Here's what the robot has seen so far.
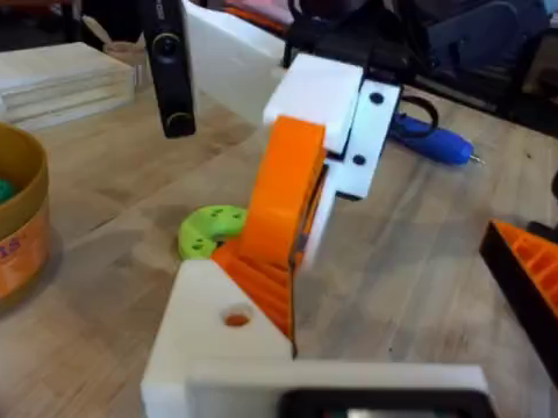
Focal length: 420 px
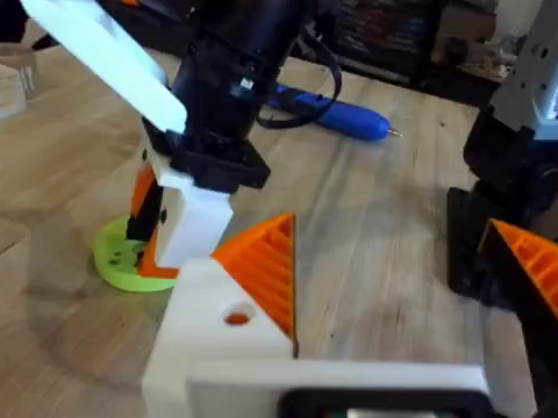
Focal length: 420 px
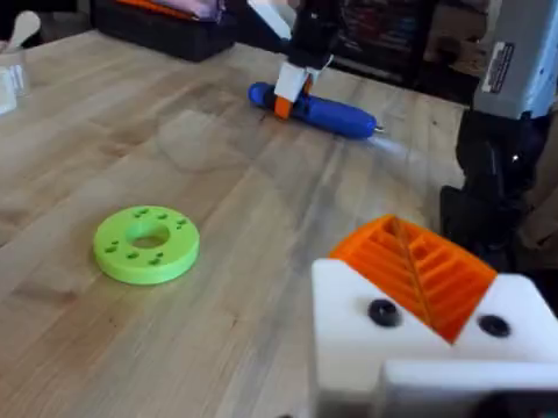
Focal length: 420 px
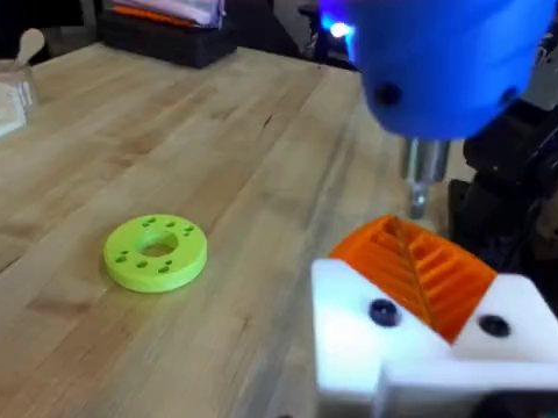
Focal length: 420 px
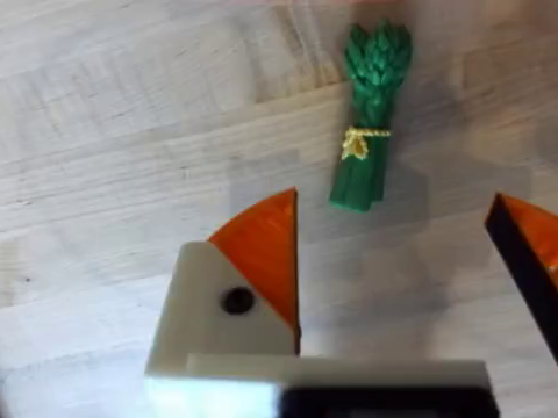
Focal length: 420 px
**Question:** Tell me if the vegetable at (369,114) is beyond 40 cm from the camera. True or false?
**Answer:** False

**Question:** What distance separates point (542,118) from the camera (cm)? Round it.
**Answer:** 25 cm

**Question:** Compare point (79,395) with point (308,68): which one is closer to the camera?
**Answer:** Point (308,68)

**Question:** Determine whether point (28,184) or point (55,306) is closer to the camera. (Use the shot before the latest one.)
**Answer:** Point (55,306)

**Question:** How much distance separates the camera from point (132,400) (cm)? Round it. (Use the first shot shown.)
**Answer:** 28 cm

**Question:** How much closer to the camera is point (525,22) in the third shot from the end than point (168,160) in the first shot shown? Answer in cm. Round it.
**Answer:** 13 cm

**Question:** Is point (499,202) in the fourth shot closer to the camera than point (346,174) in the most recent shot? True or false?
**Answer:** False

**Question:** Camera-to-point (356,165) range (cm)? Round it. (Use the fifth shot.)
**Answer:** 24 cm

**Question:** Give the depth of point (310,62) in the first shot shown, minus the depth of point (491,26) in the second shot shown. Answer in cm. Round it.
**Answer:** -158 cm

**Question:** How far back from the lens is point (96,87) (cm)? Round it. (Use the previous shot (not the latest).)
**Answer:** 69 cm

